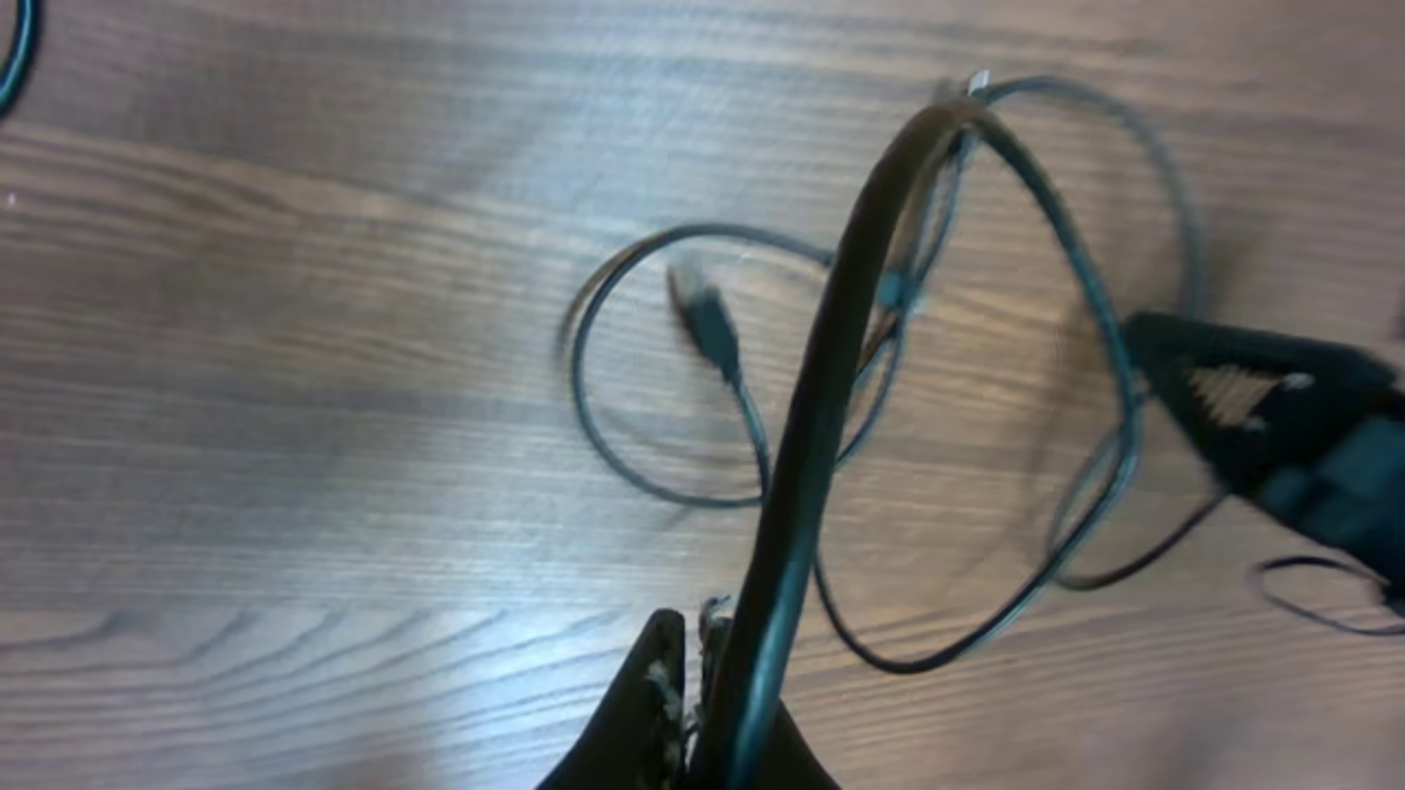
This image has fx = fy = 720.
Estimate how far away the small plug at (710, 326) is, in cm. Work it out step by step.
Real size ≈ 5.4 cm
Edges: (679, 263), (738, 381)
Size in the image = √((738 - 679)² + (381 - 263)²) = 132 px
Distance from the camera = focal length · real size / size in the image = 720 · 5.4 / 132 = 29.5 cm
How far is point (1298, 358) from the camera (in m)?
0.269
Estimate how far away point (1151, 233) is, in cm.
34.1
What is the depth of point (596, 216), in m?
0.260
